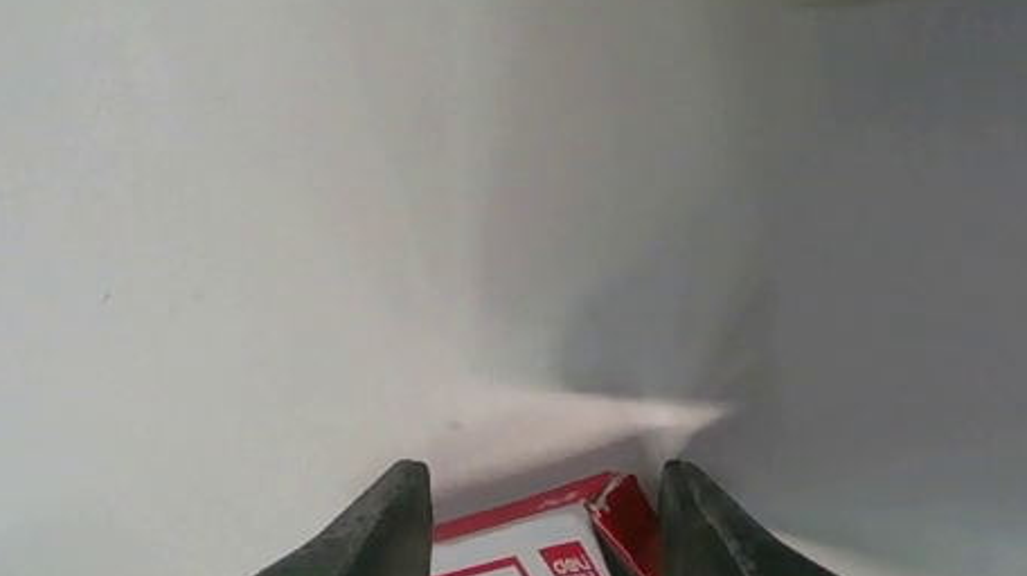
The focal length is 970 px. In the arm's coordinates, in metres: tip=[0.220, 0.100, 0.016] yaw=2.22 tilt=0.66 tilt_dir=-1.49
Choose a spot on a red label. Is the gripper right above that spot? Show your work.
Red label: pixel (570, 568)
Going straight down, the gripper lands at: (578, 445)
Offset right in the picture: about 0.006 m
Offset up in the picture: about -0.015 m
Picture right, in the arm's axes = (cos(yaw), sin(yaw)) = (cos(2.22), sin(2.22)) = (-0.605, 0.797)
Picture up, in the arm's axes = (-sin(yaw), cos(yaw)) = (-0.797, -0.605)
Move = offset right * picture right + offset up * picture up = 0.006 * (-0.605, 0.797) + (-0.015) * (-0.797, -0.605) = (0.008, 0.014) m
Goal = tip + move = (0.220, 0.100) + (0.008, 0.014) = (0.228, 0.114) m
Length of the move = sqrt(0.008^2 + 0.014^2) = 0.016 m
Lined up (within 0.02 m)? 0.016 < 0.02, so yes
